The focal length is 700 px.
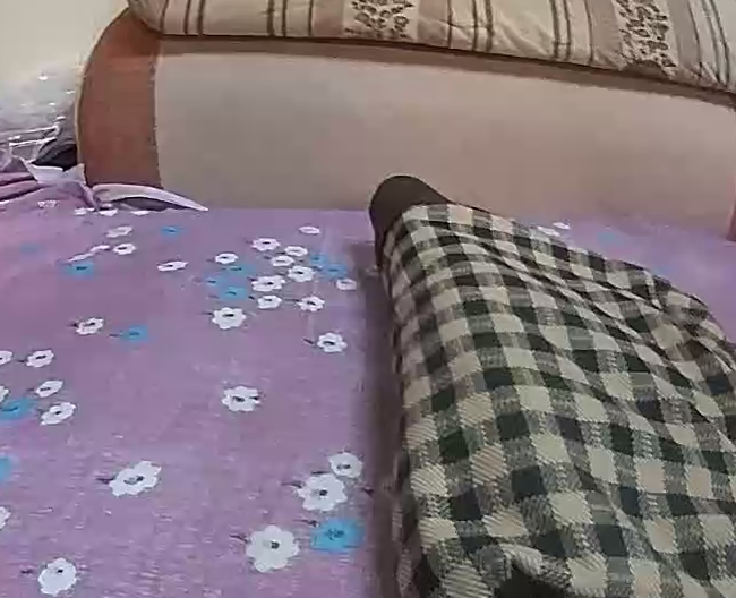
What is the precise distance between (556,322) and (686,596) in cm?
15.5

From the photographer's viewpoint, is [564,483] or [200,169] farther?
[200,169]

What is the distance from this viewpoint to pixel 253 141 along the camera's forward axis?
2.259 ft

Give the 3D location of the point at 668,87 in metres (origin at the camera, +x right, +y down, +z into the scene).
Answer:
(0.328, -0.250, 0.698)

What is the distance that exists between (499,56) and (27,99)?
0.570m

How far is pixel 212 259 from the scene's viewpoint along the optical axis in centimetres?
55.4

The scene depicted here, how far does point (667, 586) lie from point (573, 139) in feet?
1.829

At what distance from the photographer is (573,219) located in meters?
0.707

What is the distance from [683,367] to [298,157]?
45.4 cm

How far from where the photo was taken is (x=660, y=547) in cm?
24.9

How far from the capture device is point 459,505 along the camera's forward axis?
0.843 feet

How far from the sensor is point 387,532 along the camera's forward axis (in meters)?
0.304

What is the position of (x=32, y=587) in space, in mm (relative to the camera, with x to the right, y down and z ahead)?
(-144, 118, 253)

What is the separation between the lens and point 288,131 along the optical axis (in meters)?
0.687

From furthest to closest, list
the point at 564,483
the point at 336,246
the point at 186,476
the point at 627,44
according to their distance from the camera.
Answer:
1. the point at 627,44
2. the point at 336,246
3. the point at 186,476
4. the point at 564,483

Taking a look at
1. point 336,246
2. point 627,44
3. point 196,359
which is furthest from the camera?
point 627,44

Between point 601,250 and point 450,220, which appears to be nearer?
point 450,220

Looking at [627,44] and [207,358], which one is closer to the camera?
[207,358]

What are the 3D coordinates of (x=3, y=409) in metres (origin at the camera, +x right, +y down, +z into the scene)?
(-0.214, 0.056, 0.368)

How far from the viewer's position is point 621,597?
214 millimetres

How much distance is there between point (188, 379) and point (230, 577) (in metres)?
0.156

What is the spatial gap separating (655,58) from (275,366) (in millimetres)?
540

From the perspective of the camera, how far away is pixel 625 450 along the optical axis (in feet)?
0.909
